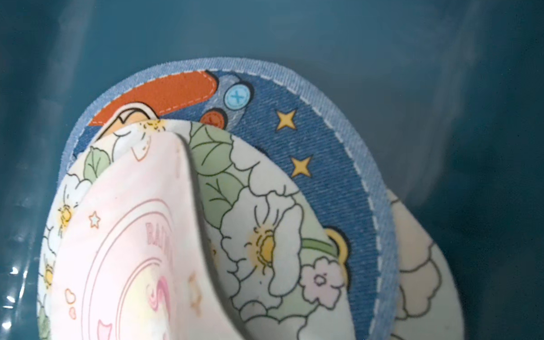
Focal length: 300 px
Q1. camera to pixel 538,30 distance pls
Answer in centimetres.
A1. ~12.7 centimetres.

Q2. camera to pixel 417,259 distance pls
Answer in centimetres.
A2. ~12.2 centimetres.

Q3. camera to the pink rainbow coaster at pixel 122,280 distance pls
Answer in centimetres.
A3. ~13.3 centimetres.

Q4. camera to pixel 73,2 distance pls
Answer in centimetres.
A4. ~16.9 centimetres.

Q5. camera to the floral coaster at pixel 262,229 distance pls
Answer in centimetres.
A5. ~12.8 centimetres.

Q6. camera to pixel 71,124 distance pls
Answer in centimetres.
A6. ~16.8 centimetres.

